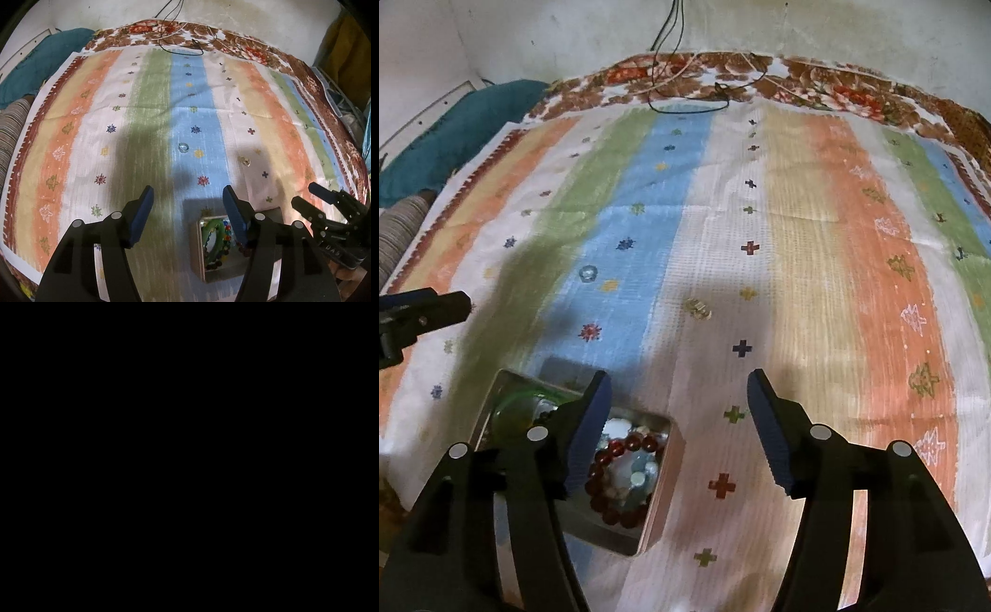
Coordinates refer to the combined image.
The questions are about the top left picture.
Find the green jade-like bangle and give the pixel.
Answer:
(214, 239)

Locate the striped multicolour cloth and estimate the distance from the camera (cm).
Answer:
(162, 104), 33.4 cm

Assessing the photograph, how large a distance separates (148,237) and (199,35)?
91.0 cm

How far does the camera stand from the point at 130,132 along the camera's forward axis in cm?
28.1

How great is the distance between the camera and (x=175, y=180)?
247 mm

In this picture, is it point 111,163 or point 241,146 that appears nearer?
point 111,163

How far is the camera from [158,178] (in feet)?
0.80

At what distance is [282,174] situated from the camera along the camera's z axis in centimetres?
29.2

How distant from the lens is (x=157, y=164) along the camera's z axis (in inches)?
10.13

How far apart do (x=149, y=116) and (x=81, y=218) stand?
25.6 centimetres

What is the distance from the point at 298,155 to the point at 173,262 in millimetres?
418

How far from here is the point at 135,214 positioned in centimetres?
8.1

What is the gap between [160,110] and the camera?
0.32 meters

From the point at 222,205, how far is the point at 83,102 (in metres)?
0.43

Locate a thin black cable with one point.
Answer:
(183,46)

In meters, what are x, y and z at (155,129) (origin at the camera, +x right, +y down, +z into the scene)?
(-0.070, -0.051, 0.294)

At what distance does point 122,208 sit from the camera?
0.20 m

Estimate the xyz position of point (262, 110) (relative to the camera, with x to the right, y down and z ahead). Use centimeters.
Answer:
(23.4, -13.7, 39.0)

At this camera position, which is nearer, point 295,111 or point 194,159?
point 194,159

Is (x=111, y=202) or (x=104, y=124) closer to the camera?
(x=111, y=202)
